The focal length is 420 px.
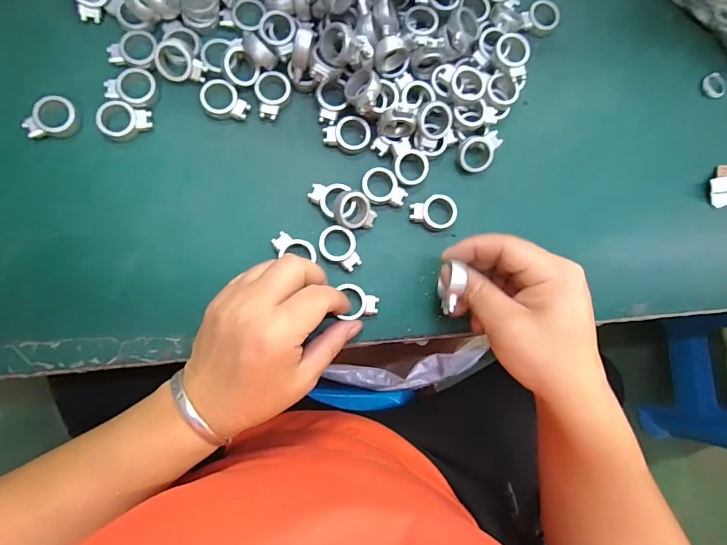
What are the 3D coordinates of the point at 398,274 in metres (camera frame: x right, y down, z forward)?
(0.026, 0.001, 0.311)

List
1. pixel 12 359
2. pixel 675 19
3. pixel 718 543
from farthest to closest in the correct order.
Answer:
pixel 718 543 → pixel 675 19 → pixel 12 359

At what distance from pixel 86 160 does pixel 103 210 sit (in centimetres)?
3.9

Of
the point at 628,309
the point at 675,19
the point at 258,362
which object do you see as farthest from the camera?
the point at 675,19

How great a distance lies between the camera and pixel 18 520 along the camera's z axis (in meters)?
0.22

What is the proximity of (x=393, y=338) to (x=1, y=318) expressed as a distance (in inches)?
10.28

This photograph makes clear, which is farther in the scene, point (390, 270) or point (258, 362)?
point (390, 270)

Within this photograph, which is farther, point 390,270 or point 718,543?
point 718,543

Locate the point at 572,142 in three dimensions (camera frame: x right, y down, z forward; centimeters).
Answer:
(17.3, -10.8, 34.5)

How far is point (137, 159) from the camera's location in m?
0.29

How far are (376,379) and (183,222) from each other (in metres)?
0.31

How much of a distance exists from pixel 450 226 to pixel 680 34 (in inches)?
10.94

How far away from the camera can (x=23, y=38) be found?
0.29 meters

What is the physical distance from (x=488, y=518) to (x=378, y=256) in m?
0.29

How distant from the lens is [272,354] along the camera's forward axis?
0.767 ft

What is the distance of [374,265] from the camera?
1.012ft

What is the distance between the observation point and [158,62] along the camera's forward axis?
290mm

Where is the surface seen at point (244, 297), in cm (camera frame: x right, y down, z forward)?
(-7.2, 1.5, 24.9)

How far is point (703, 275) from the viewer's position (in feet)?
1.13

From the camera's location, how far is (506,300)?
253 mm

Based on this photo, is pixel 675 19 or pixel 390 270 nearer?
pixel 390 270

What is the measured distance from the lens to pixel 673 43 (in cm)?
36.2

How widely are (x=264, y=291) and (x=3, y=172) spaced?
204 mm
